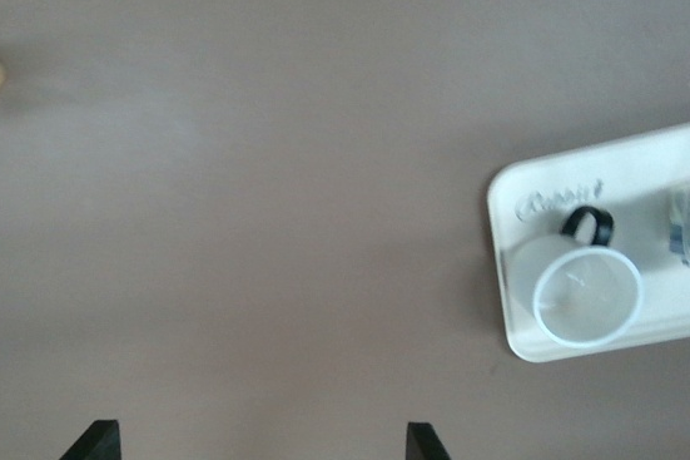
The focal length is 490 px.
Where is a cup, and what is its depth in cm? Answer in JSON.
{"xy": [580, 290], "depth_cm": 51.4}
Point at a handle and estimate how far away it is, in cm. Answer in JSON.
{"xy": [605, 224], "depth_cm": 46.4}
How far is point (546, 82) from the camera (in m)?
0.467
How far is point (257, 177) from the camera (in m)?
0.513
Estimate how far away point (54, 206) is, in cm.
53.7
